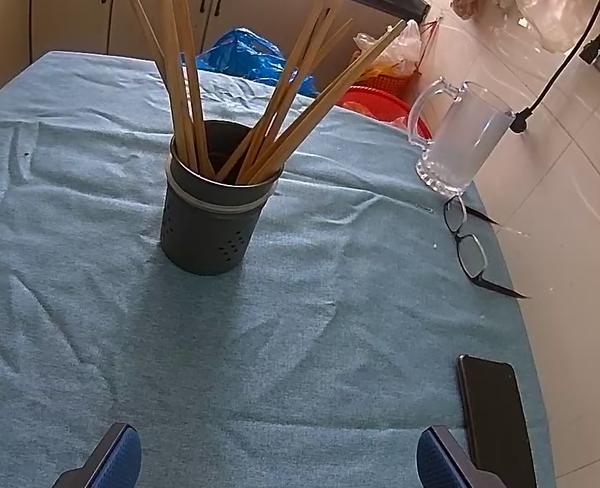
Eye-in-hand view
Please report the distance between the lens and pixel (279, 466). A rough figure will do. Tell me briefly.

0.24 meters or so.

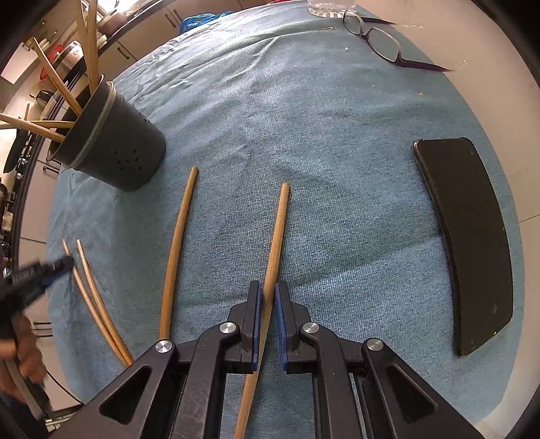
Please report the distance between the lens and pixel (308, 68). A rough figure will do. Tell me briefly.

0.15 meters or so.

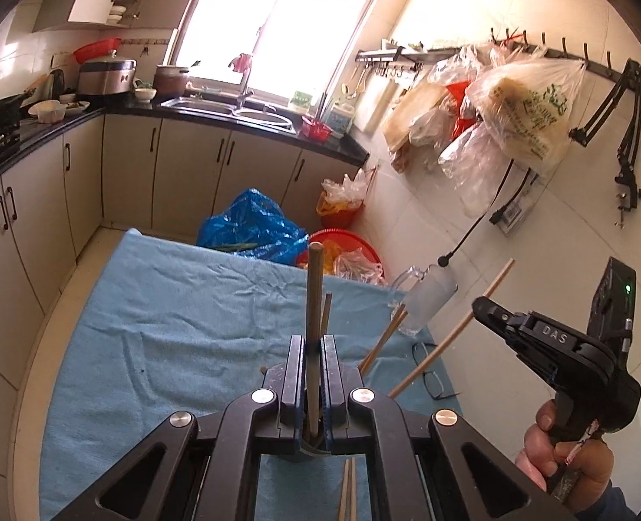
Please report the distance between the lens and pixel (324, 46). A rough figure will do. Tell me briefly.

1.38 meters or so.

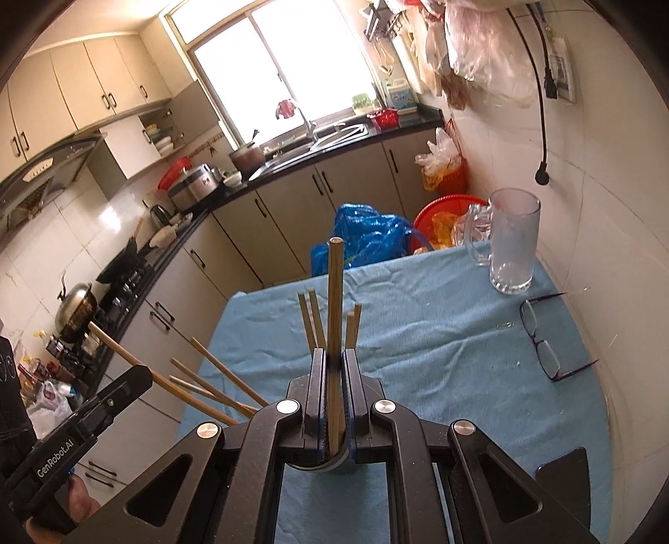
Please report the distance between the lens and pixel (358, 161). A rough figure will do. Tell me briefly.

1.18 meters or so.

